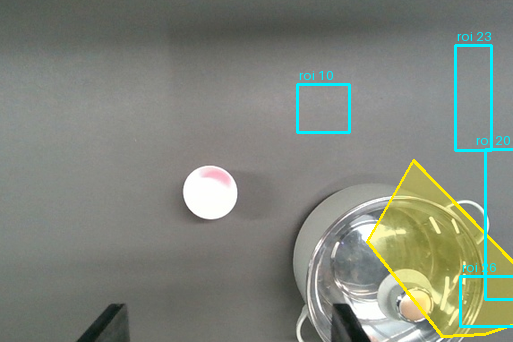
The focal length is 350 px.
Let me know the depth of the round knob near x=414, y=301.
40.3 centimetres.

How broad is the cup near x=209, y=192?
8.3 centimetres.

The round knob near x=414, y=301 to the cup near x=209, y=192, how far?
31.3 centimetres.

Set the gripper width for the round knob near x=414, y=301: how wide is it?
4.0 centimetres.

